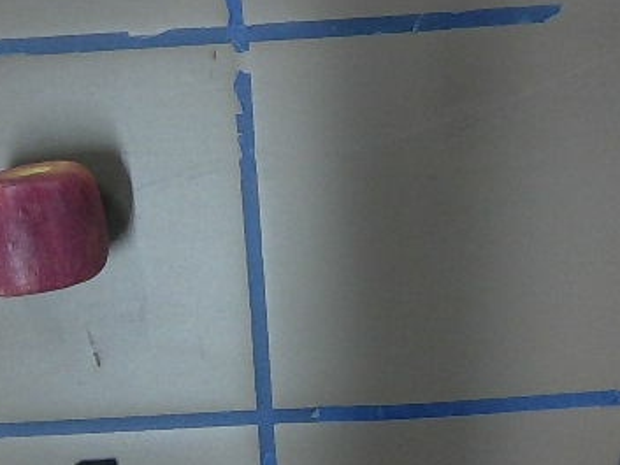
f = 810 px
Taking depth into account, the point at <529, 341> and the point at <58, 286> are 28.0 centimeters apart.
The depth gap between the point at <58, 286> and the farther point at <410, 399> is 8.5 centimeters.
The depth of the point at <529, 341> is 50.7 centimeters.
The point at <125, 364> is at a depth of 51.3 centimeters.
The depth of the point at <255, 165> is 48.1 centimeters.
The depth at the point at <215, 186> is 48.5 centimeters.
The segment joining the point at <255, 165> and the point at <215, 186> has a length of 2.7 centimeters.
